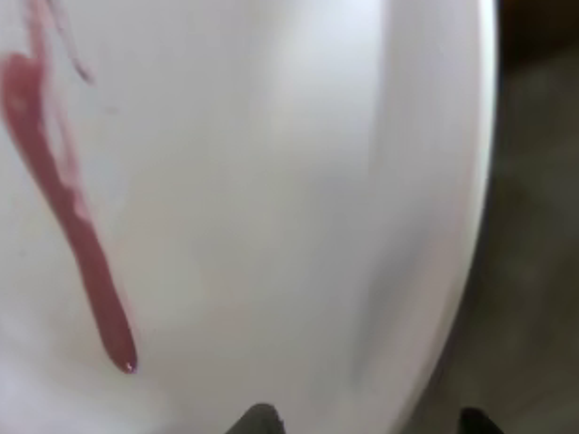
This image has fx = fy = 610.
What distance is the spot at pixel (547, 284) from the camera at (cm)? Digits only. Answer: 10.4
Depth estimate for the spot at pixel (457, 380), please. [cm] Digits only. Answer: 11.9
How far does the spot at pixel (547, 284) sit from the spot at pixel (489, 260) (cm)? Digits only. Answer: 1.1
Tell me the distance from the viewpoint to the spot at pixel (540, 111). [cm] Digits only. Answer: 9.6
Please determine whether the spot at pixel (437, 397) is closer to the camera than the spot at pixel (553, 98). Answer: nope
